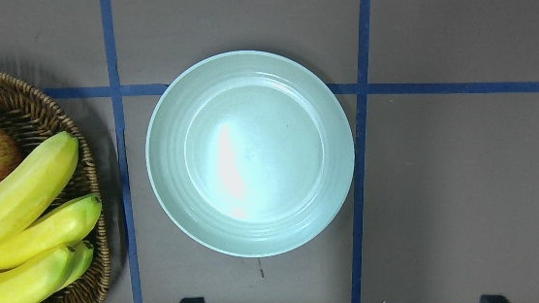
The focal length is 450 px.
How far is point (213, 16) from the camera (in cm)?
42.2
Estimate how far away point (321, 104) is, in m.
0.43
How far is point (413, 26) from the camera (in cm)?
42.3
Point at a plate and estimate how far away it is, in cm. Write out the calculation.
Pixel: (250, 141)
Edges: (145, 153), (353, 153)
Size in the image = 353 − 145 = 208 px
Real size ≈ 19.7 cm
Depth = focal length × real size / size in the image = 450 × 19.7 / 208 = 42.6 cm
